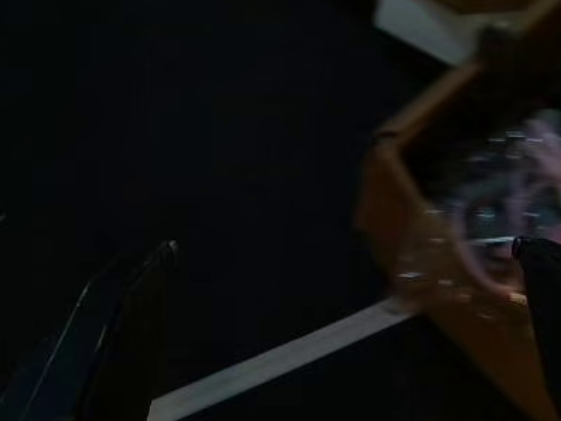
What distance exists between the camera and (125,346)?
7.8 centimetres

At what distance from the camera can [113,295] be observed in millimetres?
82

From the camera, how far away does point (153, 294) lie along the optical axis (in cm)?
9.2

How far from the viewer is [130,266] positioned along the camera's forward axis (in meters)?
0.093

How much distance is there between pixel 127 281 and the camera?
86 millimetres

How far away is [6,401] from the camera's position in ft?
0.221

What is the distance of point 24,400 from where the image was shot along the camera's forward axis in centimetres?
6.7

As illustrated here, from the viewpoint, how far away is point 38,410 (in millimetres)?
66
